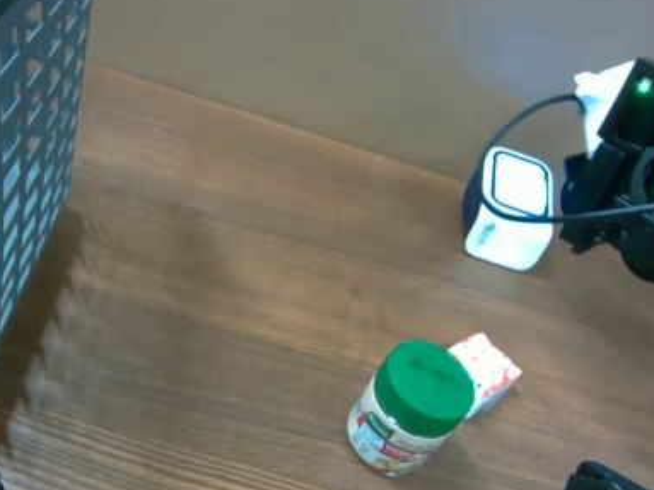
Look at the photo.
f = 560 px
With the gripper opened to 10 centimeters, will the jar @ (x=410, y=412) fit between the fingers? Return a boolean.
True
longest dimension the jar @ (x=410, y=412)
Roughly 10.2 centimeters
